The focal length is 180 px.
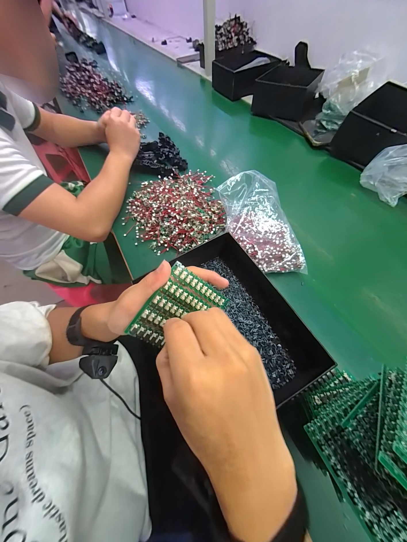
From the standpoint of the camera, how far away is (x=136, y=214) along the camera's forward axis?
1.530ft

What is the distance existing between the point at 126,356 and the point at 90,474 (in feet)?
0.672

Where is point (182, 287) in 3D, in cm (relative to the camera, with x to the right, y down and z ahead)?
(-2.3, 1.7, 19.5)

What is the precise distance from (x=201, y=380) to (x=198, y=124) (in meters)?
1.334

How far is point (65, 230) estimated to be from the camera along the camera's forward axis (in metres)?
0.407

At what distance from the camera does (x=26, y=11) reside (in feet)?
1.273

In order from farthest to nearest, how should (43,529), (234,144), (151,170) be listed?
(234,144) → (151,170) → (43,529)

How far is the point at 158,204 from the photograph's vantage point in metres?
0.435

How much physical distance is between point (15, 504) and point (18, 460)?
0.103ft

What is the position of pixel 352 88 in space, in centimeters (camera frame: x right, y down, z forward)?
(48.3, -59.0, 59.3)

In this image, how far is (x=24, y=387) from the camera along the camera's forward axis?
8.17 inches

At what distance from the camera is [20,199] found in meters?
0.355

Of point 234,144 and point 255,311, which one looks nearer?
point 255,311

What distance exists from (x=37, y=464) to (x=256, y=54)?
4.537ft

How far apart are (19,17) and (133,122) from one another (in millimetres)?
265

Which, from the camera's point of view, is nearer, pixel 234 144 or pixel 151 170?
pixel 151 170

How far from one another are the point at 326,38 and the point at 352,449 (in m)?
1.431

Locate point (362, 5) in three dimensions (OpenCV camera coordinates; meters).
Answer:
(0.594, -0.995, 0.687)

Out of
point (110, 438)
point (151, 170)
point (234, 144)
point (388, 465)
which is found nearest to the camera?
point (388, 465)

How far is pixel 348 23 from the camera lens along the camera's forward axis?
0.743m

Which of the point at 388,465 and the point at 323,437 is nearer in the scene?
the point at 388,465

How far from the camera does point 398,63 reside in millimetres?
710

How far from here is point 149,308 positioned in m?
0.187
